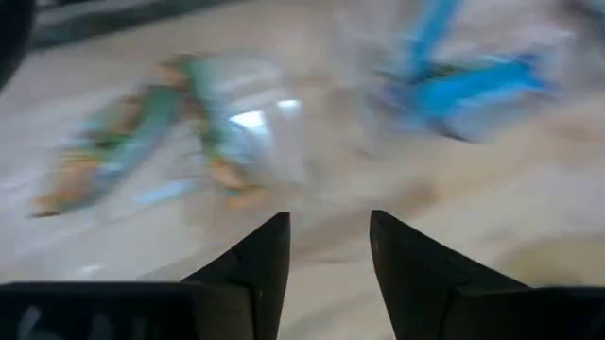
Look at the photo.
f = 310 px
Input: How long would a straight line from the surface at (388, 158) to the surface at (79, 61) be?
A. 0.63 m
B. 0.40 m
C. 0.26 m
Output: C
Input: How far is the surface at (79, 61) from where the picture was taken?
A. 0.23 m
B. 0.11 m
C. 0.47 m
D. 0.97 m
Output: A
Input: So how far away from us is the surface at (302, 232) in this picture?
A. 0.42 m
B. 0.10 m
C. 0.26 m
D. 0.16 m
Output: C
